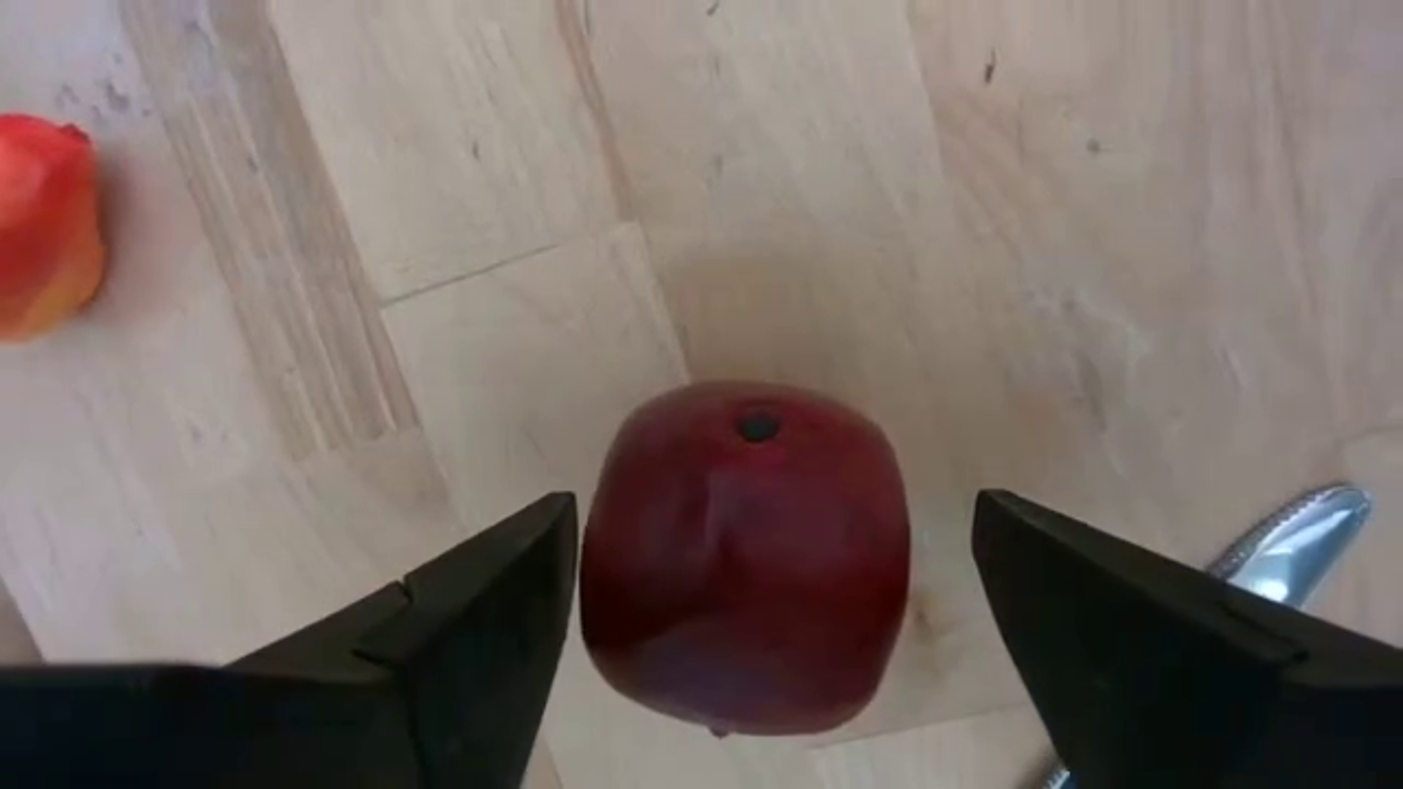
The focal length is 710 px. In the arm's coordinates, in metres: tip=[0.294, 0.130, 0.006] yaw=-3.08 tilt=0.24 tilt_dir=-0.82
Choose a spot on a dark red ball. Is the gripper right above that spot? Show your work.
Dark red ball: at (746, 559)
Spot straight below the gripper: (773, 517)
Error right in the image: about -0.002 m
Error up in the image: about 0.007 m, ignoring height (the point only appears below the landing spot because of the viewpoint)
Image right, in the arm's axes = (cos(yaw), sin(yaw)) = (cos(-3.08), sin(-3.08)) = (-0.998, -0.062)
Image up, in the arm's axes = (-sin(yaw), cos(yaw)) = (0.062, -0.998)
Move = error right * image right + error up * image up = -0.002 * (-0.998, -0.062) + 0.007 * (0.062, -0.998) = (0.002, -0.007) m
Goal = tip + move = (0.294, 0.130) + (0.002, -0.007) = (0.296, 0.123) m
Distance to move = sqrt(0.002^2 + (-0.007)^2) = 0.007 m
Lined up (within 0.02 m)? 0.007 < 0.02, so yes
